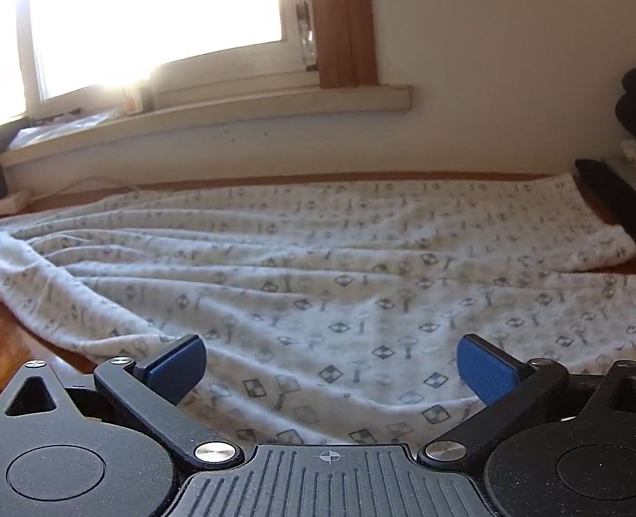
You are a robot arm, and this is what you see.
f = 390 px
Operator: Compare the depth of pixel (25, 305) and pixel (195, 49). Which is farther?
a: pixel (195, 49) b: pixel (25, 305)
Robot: a
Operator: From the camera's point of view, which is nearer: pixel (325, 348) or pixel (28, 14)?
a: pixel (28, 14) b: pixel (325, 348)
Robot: b
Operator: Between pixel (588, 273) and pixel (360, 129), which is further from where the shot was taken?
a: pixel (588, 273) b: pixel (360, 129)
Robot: b
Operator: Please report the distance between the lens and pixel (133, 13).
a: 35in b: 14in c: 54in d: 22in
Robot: d
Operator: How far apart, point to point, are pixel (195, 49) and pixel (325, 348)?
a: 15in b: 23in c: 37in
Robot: b
